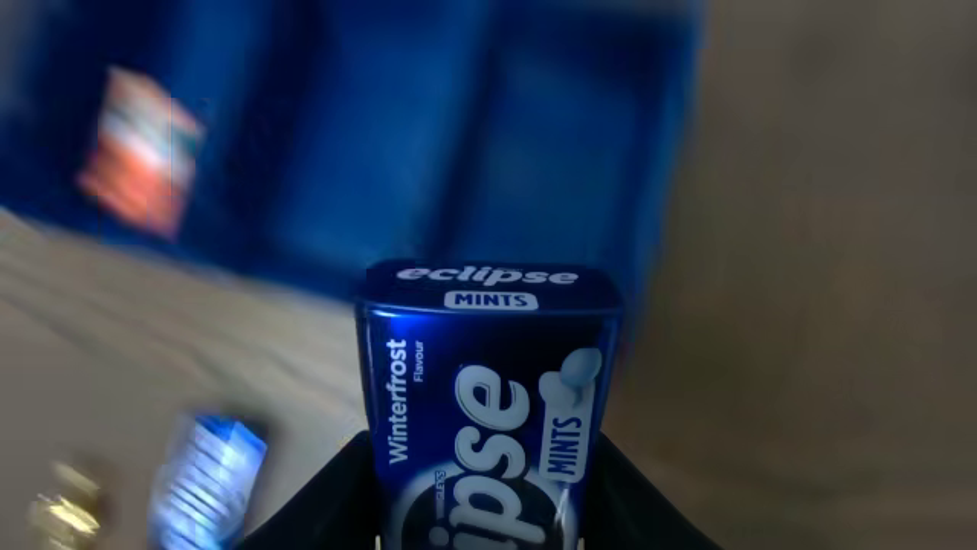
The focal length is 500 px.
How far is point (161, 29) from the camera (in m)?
0.284
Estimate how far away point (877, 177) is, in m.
0.292
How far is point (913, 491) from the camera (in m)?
0.265
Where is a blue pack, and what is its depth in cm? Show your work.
Location: (490, 336)
Endpoints: (367, 405), (603, 405)
Span in pixels = 603 - 367 = 236 px
Physical span ~ 3.1 cm
Depth = focal length * physical span / span in pixels = 500 * 3.1 / 236 = 6.6 cm
